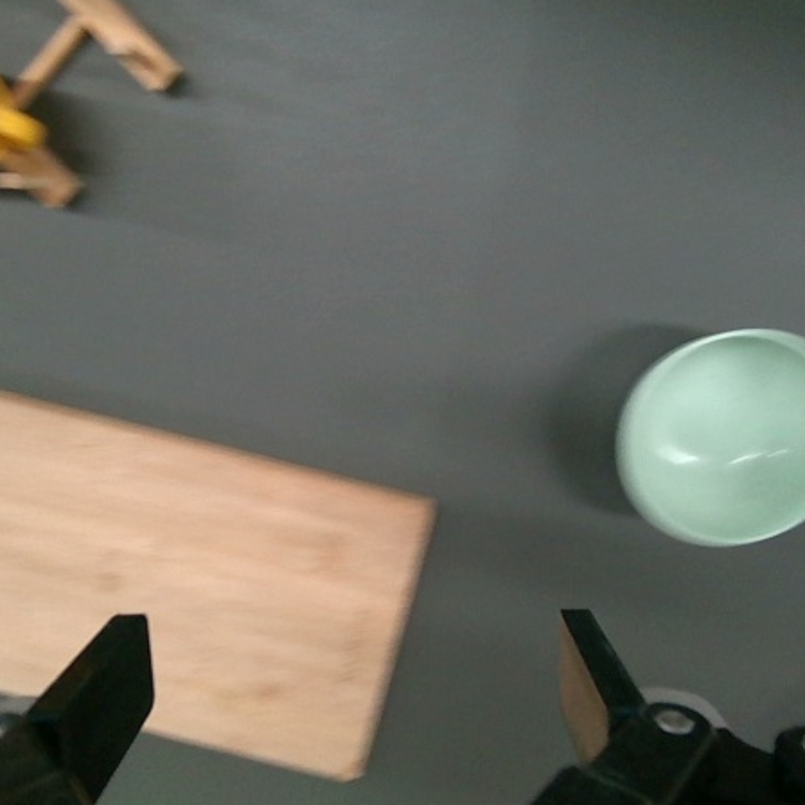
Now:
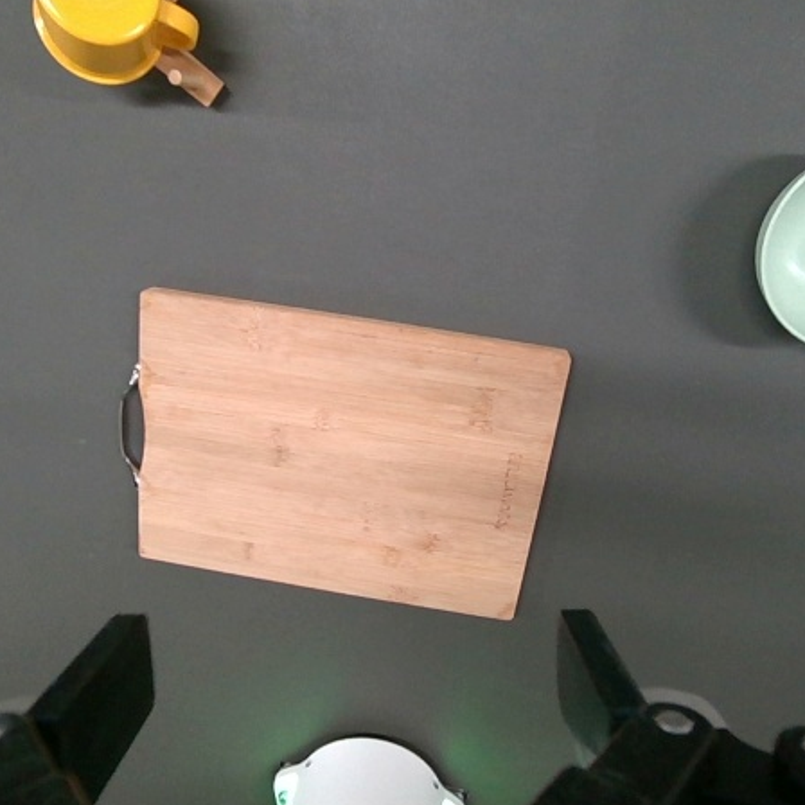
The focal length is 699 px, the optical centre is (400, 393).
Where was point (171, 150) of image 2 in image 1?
[16, 245]
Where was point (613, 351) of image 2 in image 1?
[477, 506]
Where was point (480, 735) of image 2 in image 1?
out of view
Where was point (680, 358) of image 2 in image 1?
[546, 520]
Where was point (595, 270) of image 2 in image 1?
[463, 421]
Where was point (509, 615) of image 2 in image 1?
[351, 774]
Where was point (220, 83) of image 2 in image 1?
[72, 185]
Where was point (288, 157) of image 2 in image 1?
[143, 268]
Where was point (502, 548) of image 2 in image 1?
[346, 703]
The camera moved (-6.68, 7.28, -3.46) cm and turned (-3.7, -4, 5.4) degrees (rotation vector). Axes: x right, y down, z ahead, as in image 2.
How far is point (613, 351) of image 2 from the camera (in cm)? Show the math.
In image 1: (477, 506)
Lens distortion: small
Corrected for the turn = (477, 506) rotated by (3.7, 4, -5.4) degrees = (534, 451)
Shift in y = 451 − 351 = 100 px
Pixels from centre = 451 − 393 = 58 px
Depth = (focal length × move down − pixels from centre × move ahead) ÷ shift = (699 × 7.28 − 58 × (-3.46)) ÷ 100 = (5088.72 − (-200.68)) ÷ 100 = 5289.4 ÷ 100 = 52.9 cm
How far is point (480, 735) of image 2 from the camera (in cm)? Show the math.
In image 1: out of view, so can't triangulate
Depth by eye ≈ 65.0 cm
